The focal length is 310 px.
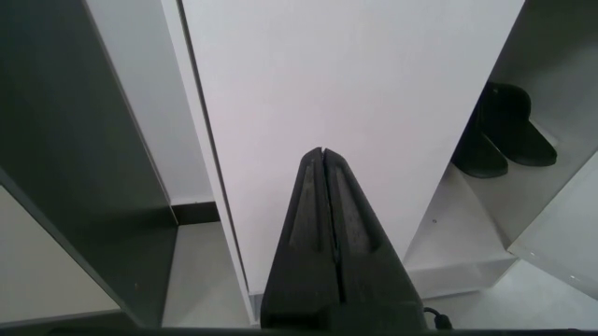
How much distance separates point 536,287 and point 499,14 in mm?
707

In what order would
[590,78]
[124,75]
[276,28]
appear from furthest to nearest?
[124,75] > [590,78] > [276,28]

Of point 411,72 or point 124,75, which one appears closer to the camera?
point 411,72

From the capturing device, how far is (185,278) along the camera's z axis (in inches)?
27.10

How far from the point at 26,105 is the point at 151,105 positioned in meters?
0.256

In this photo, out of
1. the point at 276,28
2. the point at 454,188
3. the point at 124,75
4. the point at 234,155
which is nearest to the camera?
the point at 276,28

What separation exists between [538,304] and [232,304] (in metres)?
0.676

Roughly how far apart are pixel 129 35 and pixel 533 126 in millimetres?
664

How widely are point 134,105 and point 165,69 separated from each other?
0.099 meters

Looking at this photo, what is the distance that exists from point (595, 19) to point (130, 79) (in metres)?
0.715

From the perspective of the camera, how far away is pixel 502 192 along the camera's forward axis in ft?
1.935

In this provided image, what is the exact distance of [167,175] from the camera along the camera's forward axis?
27.07 inches

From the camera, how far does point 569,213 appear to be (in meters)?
0.476

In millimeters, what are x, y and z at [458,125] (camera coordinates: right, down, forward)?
(173, -50, 326)

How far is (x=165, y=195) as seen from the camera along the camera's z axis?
28.15 inches

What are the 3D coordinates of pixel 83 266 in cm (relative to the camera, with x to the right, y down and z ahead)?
(-28.9, 12.8, 40.7)

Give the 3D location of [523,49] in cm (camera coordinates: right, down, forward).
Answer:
(39.3, -21.2, 52.3)

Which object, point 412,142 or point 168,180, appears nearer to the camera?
point 412,142

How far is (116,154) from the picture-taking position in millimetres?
504

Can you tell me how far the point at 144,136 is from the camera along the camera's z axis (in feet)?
2.013

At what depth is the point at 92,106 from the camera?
1.457 ft

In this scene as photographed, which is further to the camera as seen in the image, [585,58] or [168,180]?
[168,180]

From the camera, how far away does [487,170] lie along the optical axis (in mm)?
416
